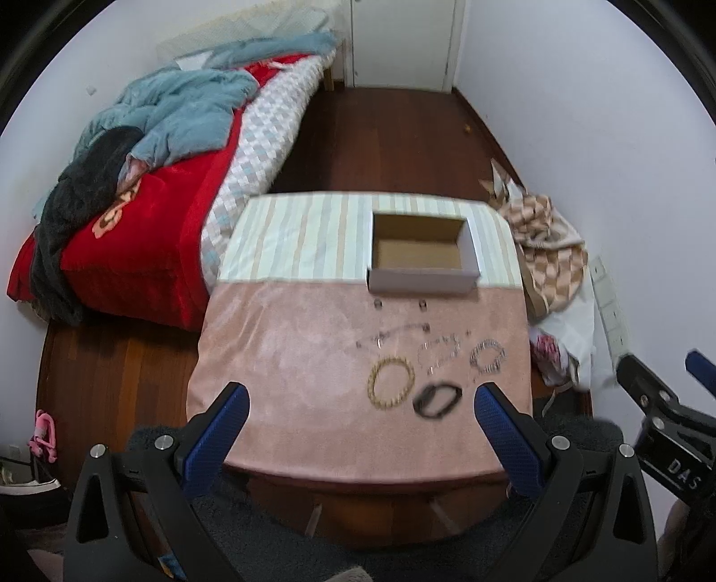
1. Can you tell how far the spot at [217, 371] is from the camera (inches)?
15.7 inches
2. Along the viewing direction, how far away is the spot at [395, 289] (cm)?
45.9 centimetres
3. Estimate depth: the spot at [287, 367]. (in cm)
40.7 centimetres
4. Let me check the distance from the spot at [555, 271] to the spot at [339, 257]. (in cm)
73.8 centimetres
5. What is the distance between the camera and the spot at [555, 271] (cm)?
74.9 centimetres
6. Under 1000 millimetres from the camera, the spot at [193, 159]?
yes
